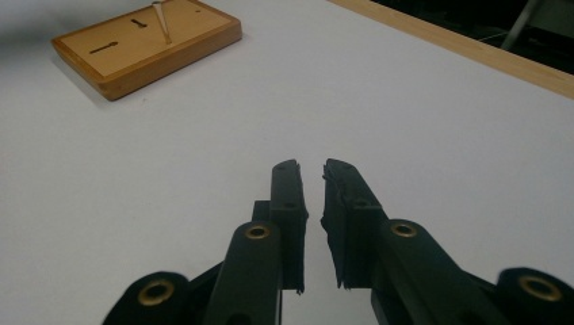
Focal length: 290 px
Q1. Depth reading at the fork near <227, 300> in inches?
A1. No fork in view.

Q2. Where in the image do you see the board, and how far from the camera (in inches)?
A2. <148, 41>, 11.9 in

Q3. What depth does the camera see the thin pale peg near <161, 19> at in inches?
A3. 11.1 in.

